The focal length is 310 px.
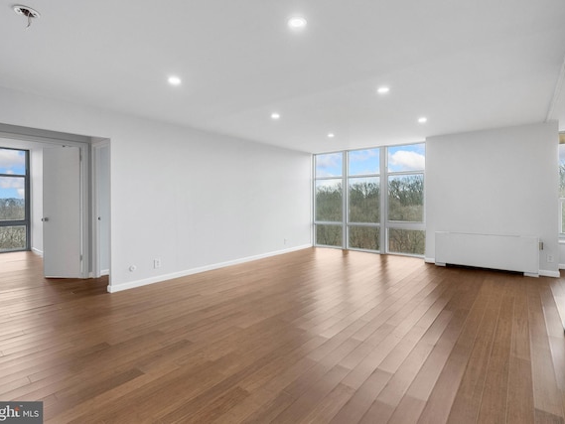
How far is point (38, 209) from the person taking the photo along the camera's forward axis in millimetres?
8003

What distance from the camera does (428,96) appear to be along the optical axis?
3.88 meters

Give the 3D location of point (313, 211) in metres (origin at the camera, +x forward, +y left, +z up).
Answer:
(8.91, -0.91, 0.03)

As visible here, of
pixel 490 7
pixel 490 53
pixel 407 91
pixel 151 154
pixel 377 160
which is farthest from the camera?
pixel 377 160

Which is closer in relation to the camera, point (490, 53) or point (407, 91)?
point (490, 53)

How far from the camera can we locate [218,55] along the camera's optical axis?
9.35 ft

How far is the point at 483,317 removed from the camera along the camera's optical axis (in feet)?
11.1

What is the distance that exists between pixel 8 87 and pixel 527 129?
25.3ft

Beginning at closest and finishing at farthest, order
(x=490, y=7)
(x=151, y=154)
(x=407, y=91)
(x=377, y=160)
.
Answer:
(x=490, y=7), (x=407, y=91), (x=151, y=154), (x=377, y=160)

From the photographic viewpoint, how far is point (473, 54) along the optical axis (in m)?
2.77

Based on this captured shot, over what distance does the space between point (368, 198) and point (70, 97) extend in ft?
20.9

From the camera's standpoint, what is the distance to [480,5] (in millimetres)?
2073

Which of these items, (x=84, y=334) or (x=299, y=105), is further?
(x=299, y=105)

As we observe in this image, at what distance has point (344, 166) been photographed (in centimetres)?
834

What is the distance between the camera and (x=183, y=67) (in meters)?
3.11

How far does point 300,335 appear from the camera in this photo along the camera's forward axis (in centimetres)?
300

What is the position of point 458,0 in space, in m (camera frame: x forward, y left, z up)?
(2.03, -1.18, 1.42)

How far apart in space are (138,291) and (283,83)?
140 inches

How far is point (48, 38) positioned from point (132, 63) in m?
0.65

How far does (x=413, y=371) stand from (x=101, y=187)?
5.58 meters

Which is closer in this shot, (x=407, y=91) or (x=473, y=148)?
(x=407, y=91)

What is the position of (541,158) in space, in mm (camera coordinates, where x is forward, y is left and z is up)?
(5191, -4502, 930)

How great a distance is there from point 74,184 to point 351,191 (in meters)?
6.13
